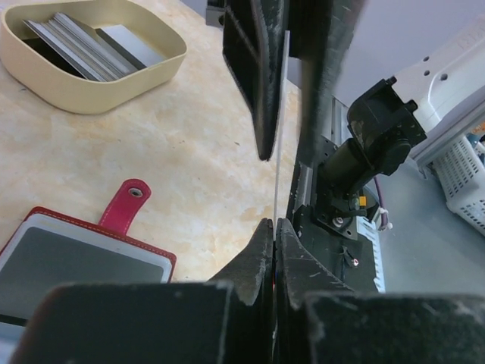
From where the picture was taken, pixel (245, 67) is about 16 centimetres away.
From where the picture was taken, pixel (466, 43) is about 32 centimetres away.
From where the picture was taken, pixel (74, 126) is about 30 centimetres away.
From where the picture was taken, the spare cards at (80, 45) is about 32 centimetres away.
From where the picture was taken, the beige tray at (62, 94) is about 29 centimetres away.
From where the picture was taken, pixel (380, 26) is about 61 centimetres away.
